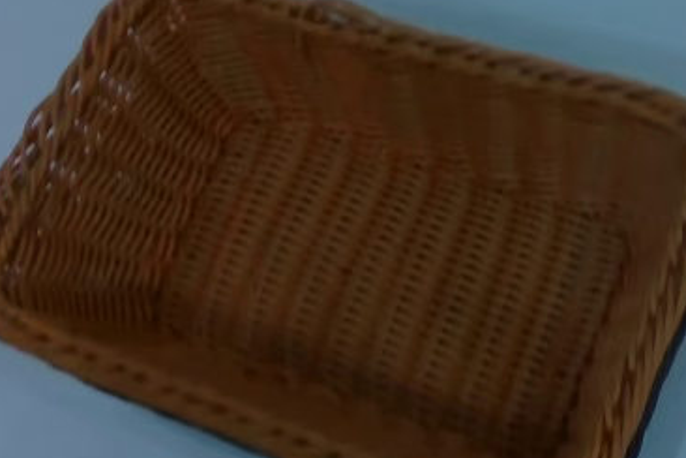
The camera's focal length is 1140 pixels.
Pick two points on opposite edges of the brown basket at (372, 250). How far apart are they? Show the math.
Physical span ~ 20.1 cm
Edge pixels: (264, 453), (422, 31)
Apparent span = sqrt((422 - 264)**2 + (453 - 31)**2) = 451 px
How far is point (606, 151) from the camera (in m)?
0.526
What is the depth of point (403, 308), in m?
0.581
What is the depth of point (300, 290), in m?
0.595
